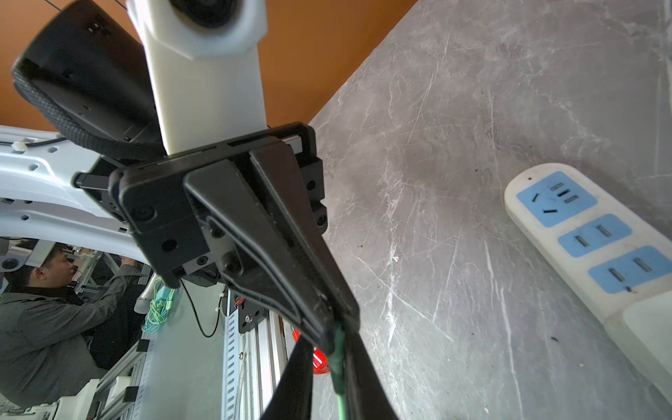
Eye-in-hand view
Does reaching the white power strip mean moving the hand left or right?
right
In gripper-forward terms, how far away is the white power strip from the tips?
roughly 6.4 cm
